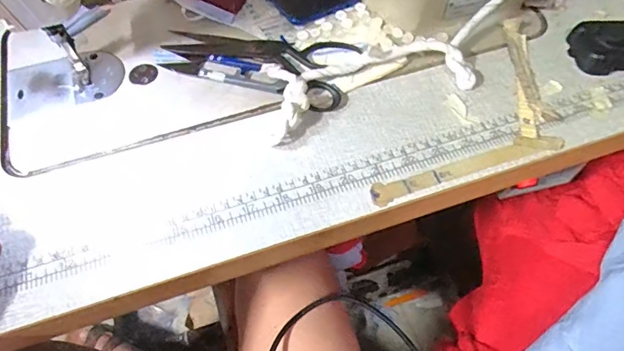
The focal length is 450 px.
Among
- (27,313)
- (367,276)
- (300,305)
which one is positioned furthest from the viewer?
(367,276)

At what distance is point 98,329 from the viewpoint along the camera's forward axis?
0.907m

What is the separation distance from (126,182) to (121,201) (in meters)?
0.016

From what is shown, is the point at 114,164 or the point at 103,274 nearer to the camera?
the point at 103,274

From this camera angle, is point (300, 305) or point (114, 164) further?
point (300, 305)

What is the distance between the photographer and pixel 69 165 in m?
0.344

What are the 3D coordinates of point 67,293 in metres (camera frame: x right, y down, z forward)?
(-0.160, 0.077, 0.293)

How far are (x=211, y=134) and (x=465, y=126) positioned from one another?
20.3 cm

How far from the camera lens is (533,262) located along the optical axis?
0.474 m

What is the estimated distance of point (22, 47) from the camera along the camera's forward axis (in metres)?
0.423

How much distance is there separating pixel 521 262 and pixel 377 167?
0.253 meters

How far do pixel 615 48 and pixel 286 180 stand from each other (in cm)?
29.1

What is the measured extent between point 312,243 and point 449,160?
0.122 meters

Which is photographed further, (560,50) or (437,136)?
(560,50)

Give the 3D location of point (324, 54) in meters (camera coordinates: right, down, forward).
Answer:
(0.011, -0.107, 0.399)

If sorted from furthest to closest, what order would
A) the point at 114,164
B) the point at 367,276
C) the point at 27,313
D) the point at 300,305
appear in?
the point at 367,276 → the point at 300,305 → the point at 114,164 → the point at 27,313

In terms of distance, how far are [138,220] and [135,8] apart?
22.8 cm

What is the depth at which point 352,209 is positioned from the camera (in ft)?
1.054

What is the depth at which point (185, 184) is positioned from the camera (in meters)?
0.333

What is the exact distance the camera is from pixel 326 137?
35.4cm

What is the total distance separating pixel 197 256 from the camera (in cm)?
30.5

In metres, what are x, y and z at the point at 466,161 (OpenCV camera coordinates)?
(0.118, -0.011, 0.341)

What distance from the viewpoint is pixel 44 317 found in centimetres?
28.6
